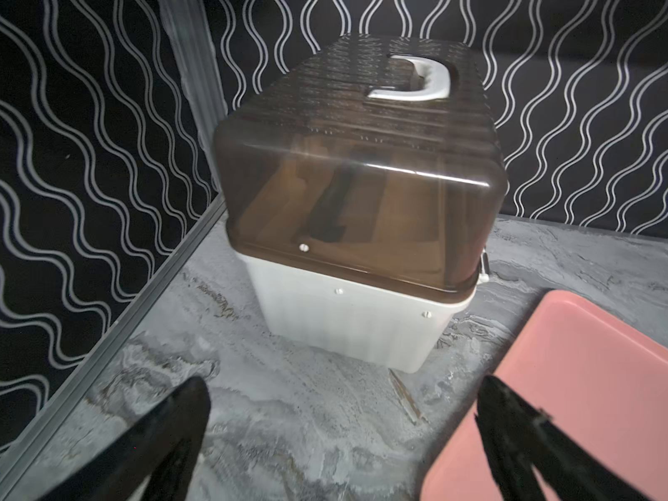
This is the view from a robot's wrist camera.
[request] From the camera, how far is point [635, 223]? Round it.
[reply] 42 cm
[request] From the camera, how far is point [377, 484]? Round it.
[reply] 23 cm
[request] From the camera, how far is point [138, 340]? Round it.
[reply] 31 cm
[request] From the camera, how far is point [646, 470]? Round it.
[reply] 23 cm
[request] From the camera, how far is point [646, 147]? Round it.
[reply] 36 cm
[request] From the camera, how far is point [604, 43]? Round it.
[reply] 31 cm
